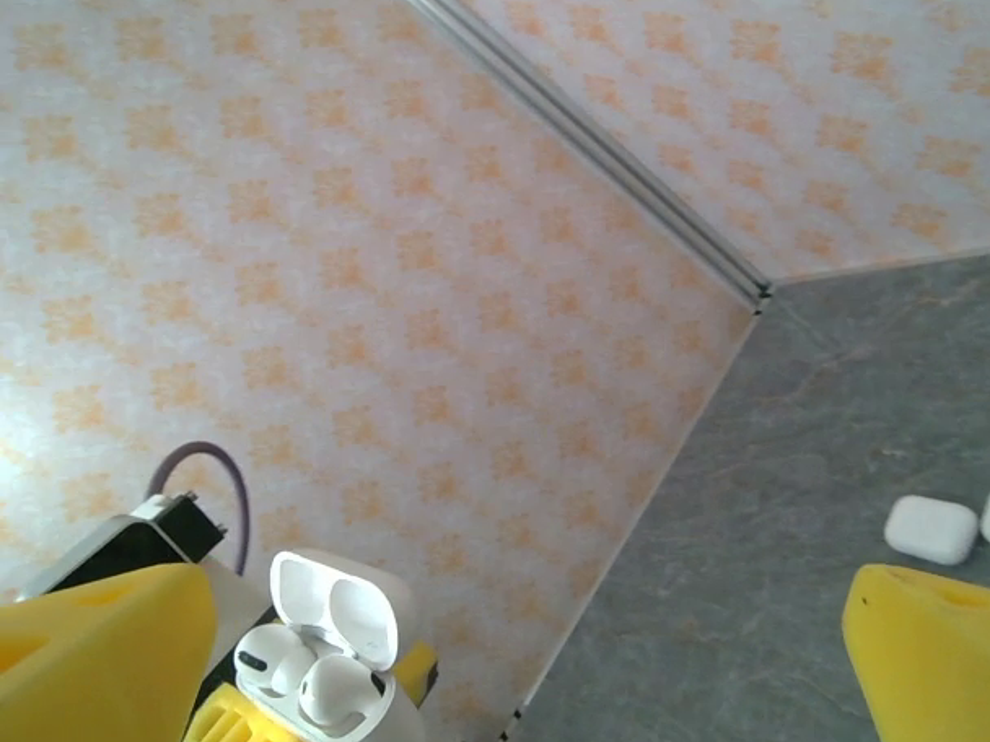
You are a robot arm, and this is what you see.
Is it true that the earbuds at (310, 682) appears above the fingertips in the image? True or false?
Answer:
false
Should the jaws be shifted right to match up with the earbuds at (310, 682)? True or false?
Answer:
false
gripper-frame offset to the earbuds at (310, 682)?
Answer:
left by 2.0 inches, then down by 2.3 inches, then forward by 1.2 inches
